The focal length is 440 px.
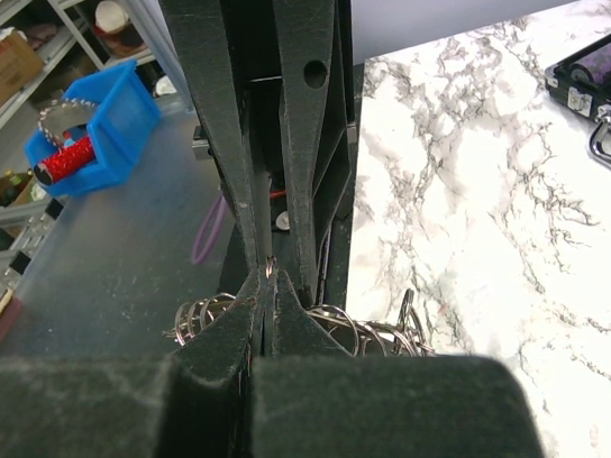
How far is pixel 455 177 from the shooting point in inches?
19.32

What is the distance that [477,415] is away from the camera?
0.032 meters

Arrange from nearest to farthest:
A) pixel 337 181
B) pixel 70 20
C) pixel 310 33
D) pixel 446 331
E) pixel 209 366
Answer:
pixel 209 366, pixel 310 33, pixel 337 181, pixel 446 331, pixel 70 20

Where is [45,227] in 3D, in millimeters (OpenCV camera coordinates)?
(-449, -3, 739)

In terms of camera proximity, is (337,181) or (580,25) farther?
(580,25)

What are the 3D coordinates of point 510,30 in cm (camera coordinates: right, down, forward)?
(29.1, -28.2, 62.8)

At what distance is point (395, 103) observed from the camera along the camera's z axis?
0.616 metres

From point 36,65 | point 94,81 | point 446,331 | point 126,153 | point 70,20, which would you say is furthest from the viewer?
point 70,20

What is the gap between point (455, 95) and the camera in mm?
579

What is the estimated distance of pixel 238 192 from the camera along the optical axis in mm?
156

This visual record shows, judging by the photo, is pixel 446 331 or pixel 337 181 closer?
pixel 337 181

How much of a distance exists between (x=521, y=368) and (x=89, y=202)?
2.266 feet

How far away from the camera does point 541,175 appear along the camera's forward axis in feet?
1.479

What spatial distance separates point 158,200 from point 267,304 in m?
0.605

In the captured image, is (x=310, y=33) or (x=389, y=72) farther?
(x=389, y=72)

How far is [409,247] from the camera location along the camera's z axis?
454 mm

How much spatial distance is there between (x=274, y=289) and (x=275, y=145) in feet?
0.309

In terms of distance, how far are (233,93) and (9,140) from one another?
269.2 cm

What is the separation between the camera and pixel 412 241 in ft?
1.497

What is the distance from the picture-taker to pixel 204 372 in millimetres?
70

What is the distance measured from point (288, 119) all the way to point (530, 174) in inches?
15.20

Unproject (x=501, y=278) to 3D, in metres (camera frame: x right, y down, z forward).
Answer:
(0.173, 0.044, 0.396)

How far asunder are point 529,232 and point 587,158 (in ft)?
0.351
